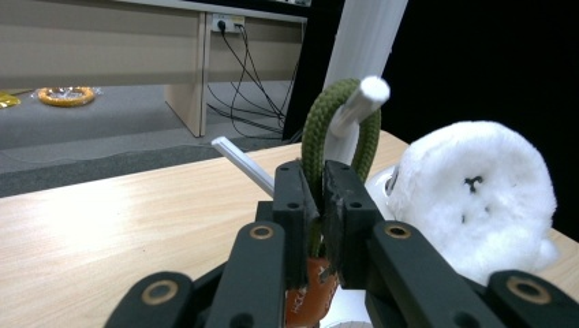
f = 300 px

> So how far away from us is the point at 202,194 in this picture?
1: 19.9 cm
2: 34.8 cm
2
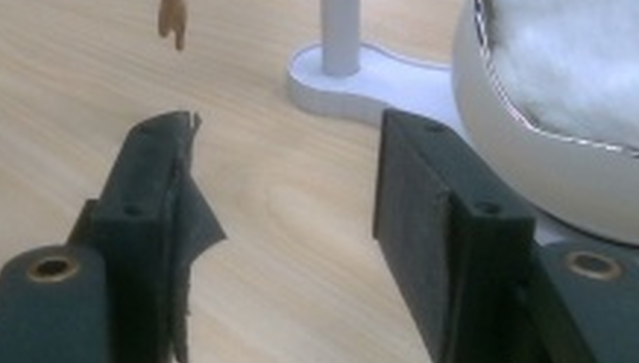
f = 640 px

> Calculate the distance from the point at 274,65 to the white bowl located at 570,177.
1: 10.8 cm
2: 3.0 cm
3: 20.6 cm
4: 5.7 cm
3
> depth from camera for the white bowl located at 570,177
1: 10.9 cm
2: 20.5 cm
2
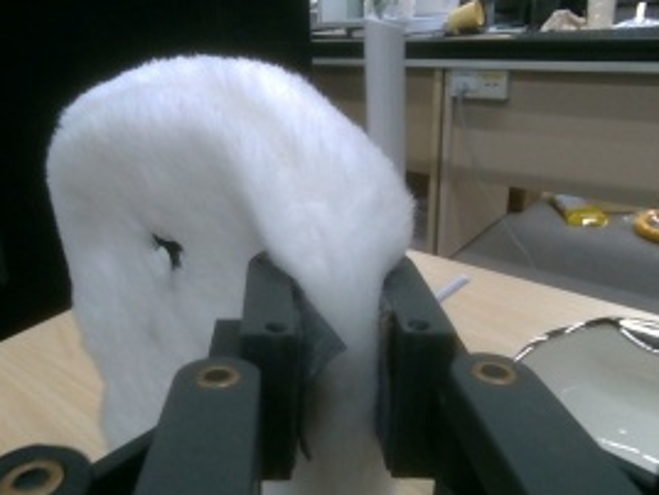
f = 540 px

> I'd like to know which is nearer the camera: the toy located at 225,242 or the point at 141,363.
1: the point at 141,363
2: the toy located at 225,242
2
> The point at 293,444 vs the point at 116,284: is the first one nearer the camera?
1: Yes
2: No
1
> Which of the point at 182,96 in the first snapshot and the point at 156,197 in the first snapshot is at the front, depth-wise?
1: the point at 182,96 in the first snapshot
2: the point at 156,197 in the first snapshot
2
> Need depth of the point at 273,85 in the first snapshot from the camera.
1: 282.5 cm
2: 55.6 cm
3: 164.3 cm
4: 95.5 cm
3
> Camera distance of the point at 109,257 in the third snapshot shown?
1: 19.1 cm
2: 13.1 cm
2
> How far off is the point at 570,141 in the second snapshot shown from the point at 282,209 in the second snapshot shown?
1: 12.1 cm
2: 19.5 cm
1
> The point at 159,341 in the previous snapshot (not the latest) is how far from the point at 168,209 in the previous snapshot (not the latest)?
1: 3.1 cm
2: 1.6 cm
2
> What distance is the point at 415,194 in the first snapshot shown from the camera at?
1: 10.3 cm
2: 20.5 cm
2
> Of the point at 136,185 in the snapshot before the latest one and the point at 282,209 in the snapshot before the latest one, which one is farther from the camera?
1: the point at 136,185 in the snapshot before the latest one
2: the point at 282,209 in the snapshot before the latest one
2
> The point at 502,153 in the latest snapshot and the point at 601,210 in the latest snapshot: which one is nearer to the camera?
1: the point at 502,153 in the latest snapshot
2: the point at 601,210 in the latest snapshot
1
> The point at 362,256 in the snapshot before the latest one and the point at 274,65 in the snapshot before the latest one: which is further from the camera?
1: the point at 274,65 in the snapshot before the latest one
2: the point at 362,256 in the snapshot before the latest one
1
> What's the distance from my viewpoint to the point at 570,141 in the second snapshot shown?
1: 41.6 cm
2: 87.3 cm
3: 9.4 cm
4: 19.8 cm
4
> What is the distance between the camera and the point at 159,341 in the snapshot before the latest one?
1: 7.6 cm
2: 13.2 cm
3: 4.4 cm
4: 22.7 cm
1
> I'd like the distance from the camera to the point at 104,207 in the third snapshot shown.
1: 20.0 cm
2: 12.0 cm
2
